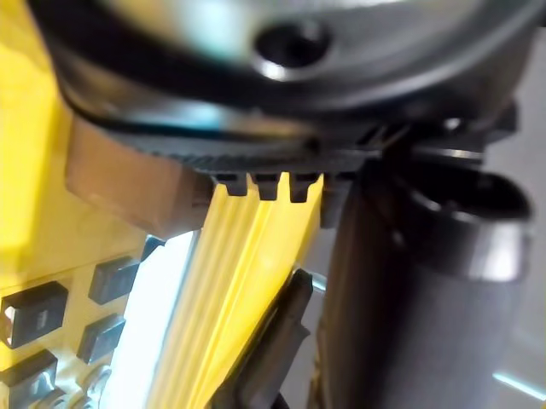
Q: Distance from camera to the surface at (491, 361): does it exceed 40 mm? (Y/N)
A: Y
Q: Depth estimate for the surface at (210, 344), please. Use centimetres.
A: 25.1 cm
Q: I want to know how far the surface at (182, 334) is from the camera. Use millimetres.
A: 259 mm
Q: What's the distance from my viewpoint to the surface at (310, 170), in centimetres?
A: 8.0 cm
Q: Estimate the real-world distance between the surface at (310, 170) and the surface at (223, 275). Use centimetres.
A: 17.5 cm
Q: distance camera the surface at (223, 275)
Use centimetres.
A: 23.0 cm
